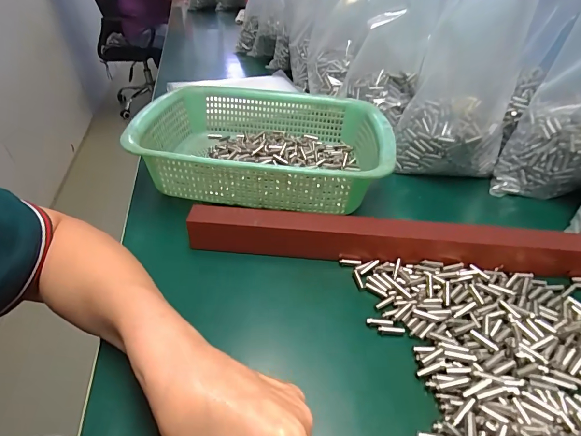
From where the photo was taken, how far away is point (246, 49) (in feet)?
3.091

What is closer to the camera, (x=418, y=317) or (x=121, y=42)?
(x=418, y=317)

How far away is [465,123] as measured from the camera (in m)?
0.426

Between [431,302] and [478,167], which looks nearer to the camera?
[431,302]

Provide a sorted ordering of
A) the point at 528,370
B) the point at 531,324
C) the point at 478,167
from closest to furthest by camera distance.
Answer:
the point at 528,370 → the point at 531,324 → the point at 478,167

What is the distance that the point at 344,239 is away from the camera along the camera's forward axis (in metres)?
0.326

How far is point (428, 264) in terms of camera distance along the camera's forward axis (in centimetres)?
33.3

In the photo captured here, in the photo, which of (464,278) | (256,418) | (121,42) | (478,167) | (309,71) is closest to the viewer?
(256,418)

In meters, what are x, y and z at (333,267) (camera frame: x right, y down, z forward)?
(0.042, 0.048, 0.340)

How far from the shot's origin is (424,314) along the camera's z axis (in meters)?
0.290

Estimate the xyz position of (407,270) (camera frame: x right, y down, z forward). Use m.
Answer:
(0.111, 0.050, 0.331)

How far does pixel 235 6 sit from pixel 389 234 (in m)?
1.442

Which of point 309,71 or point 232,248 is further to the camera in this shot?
point 309,71

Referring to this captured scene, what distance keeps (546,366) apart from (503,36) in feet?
1.182

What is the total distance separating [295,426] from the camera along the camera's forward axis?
0.165 metres

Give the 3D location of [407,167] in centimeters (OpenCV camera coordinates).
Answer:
(15.9, -6.9, 47.0)

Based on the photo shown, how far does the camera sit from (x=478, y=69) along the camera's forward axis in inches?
17.53

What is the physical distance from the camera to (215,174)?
0.350m

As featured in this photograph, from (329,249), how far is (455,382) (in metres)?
0.146

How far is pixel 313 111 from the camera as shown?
1.644 feet

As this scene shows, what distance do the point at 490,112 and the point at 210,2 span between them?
1.367 m

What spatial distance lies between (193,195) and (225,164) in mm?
71

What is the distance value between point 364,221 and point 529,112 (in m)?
0.278
